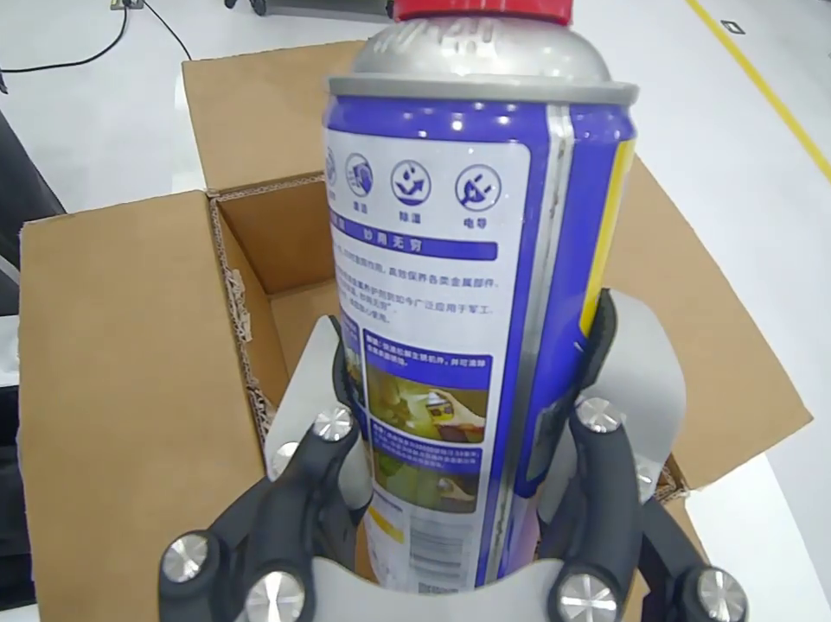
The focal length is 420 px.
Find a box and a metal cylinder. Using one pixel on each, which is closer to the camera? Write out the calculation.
Box: pixel (169, 316), depth ≈ 25.1 cm
Metal cylinder: pixel (481, 142), depth ≈ 6.5 cm
Depths: 6.5 < 25.1
Answer: metal cylinder
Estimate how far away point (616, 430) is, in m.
0.078
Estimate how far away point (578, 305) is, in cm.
8.7
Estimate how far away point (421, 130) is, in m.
0.066
